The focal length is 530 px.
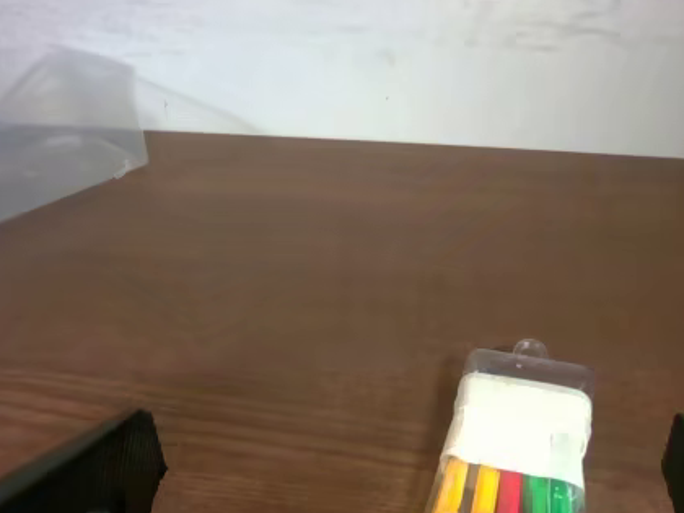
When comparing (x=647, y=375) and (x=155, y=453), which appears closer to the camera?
(x=155, y=453)

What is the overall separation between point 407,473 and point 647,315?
0.21 meters

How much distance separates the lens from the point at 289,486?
0.27m

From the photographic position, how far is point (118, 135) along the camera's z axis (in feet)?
2.15

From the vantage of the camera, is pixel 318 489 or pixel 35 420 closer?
pixel 318 489

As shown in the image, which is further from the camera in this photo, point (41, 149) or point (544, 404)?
point (41, 149)

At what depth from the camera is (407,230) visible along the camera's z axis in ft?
1.50

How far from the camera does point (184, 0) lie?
0.57m

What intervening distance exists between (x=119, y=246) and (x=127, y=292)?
0.07 meters

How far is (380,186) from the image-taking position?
0.53 m

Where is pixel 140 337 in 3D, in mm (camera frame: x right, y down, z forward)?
(-130, 53, 365)

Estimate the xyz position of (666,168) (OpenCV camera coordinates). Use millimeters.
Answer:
(355, -96, 535)

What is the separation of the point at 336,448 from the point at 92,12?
1.821 feet

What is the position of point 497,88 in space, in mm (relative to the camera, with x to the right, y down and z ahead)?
(170, -183, 556)

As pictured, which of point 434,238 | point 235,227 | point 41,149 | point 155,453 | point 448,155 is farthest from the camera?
point 41,149

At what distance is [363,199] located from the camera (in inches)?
19.85

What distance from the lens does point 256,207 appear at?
0.50 metres

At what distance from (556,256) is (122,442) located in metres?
0.39

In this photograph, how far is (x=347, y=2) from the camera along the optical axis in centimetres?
53.8

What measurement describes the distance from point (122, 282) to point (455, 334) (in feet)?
0.82

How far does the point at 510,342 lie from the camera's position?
1.106 ft

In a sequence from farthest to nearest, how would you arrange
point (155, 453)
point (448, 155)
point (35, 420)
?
point (448, 155)
point (35, 420)
point (155, 453)

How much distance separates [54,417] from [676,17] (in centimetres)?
60.9
